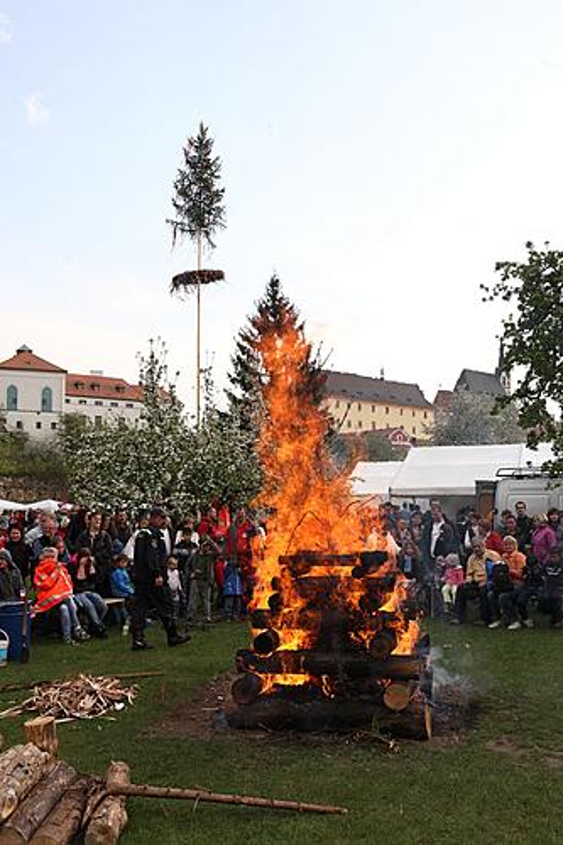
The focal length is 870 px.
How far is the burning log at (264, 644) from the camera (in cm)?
850.8
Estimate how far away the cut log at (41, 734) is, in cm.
654.3
